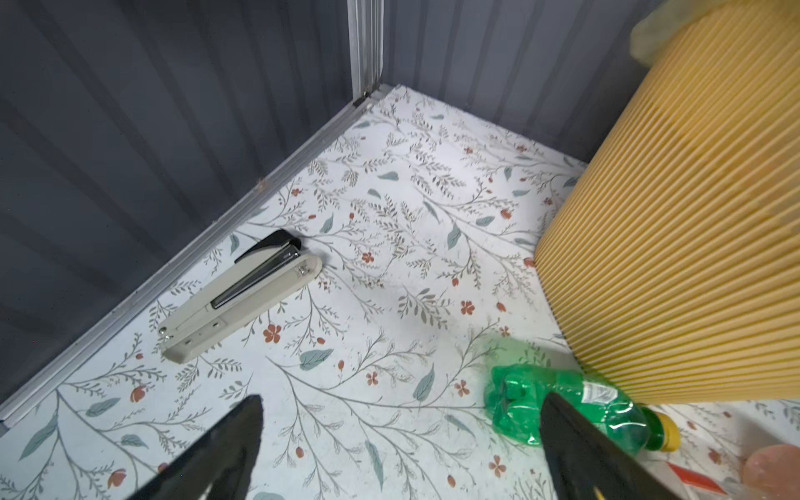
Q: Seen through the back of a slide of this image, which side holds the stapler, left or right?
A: Right.
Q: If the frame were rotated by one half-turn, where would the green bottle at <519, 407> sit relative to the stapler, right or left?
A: Left.
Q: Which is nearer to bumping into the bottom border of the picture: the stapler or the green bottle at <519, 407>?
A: The green bottle.
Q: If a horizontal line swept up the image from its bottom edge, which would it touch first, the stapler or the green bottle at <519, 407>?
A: The green bottle.
